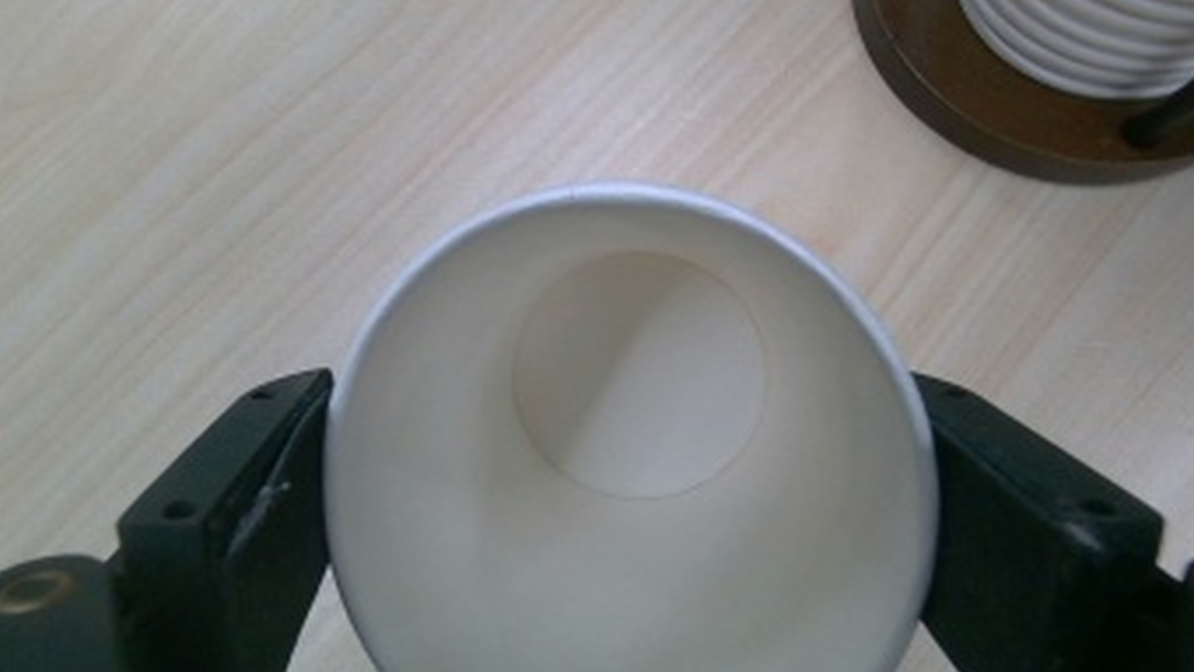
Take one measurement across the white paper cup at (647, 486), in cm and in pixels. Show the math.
Real span ≈ 6.7 cm
Opposite edges: (327, 486), (933, 486)
Span in pixels = 933 - 327 = 606 px
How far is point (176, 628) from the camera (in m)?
0.067
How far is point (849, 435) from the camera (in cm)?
9.2
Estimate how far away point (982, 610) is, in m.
0.073
